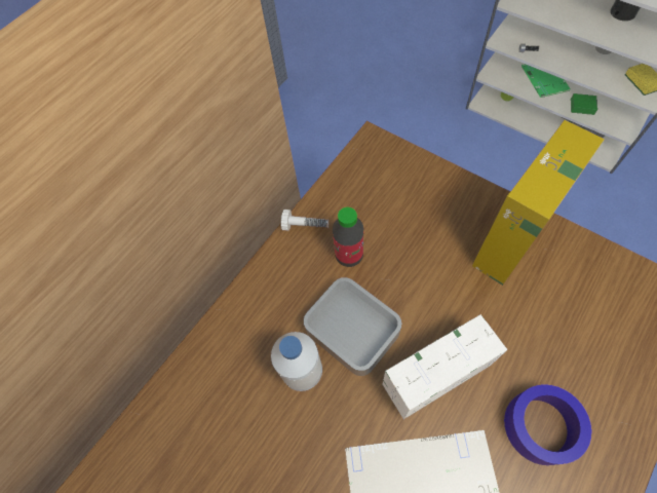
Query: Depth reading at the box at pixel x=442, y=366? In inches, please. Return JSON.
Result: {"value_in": 26.2}
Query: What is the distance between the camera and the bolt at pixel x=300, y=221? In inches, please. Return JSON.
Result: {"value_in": 34.2}
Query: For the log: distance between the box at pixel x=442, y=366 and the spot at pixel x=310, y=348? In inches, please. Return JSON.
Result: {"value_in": 7.4}
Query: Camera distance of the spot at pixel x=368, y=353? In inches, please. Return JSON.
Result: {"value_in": 30.5}
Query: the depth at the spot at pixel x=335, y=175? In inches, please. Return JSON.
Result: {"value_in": 37.0}
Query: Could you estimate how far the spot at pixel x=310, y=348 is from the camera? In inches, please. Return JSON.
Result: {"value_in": 26.5}
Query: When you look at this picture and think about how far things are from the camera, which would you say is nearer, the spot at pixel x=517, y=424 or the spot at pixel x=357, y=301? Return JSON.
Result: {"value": "spot at pixel x=517, y=424"}
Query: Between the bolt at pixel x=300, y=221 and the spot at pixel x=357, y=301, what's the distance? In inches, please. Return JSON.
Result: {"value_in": 7.1}
